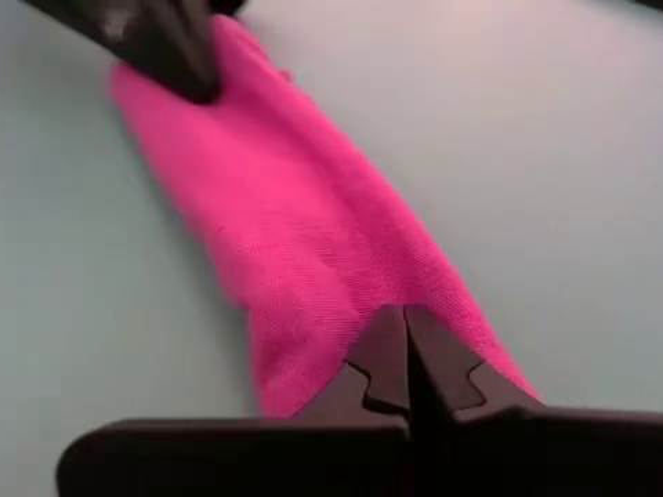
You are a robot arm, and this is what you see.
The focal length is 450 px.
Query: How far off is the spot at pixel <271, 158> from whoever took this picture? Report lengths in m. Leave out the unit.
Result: 0.158
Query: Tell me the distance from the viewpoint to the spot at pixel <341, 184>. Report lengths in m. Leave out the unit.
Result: 0.147
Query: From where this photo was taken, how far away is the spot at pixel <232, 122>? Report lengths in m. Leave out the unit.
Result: 0.170
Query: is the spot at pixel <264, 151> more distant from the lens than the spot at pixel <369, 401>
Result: Yes
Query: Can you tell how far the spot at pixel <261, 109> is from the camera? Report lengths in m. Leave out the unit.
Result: 0.167
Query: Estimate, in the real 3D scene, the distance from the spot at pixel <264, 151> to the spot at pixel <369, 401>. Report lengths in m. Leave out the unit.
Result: 0.116
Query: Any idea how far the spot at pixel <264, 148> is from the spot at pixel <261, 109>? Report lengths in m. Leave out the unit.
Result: 0.017
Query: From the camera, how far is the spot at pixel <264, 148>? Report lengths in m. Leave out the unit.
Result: 0.161
